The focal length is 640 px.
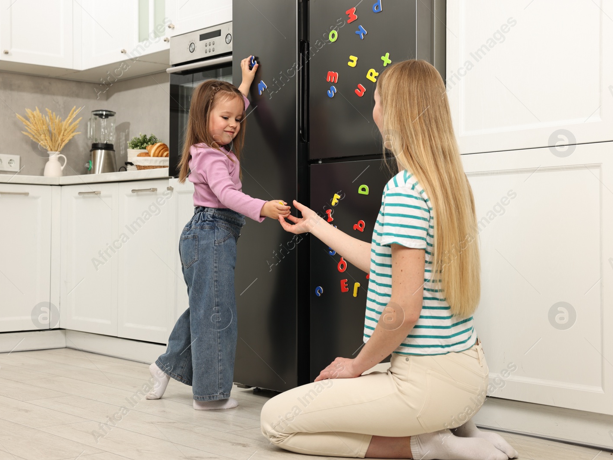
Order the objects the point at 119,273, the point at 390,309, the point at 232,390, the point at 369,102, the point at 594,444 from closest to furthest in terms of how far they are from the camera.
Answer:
the point at 390,309 < the point at 594,444 < the point at 369,102 < the point at 232,390 < the point at 119,273

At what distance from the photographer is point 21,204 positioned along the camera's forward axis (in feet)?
11.3

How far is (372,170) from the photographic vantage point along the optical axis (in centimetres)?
208

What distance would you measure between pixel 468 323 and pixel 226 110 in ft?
3.56

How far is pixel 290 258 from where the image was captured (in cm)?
227

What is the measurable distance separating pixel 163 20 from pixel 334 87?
150 centimetres

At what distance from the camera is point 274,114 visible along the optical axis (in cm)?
233

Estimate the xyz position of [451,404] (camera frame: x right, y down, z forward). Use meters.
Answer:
(0.34, 0.41, 1.51)

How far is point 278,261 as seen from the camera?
2310 millimetres

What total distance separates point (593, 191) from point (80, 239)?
8.59 feet

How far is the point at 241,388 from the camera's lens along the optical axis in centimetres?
253

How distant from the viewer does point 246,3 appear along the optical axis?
95.9 inches

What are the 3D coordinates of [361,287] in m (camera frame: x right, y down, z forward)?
(0.18, 0.19, 2.09)

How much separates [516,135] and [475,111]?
0.16m

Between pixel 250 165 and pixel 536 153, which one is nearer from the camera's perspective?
pixel 536 153

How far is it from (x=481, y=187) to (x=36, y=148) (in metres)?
3.01

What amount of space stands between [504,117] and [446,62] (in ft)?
0.94

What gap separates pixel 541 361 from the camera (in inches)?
72.5

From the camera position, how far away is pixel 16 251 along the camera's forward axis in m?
3.42

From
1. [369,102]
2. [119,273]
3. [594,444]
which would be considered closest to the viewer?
[594,444]

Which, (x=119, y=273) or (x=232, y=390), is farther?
(x=119, y=273)

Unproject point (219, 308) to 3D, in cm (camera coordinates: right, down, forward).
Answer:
(-29, 26, 215)
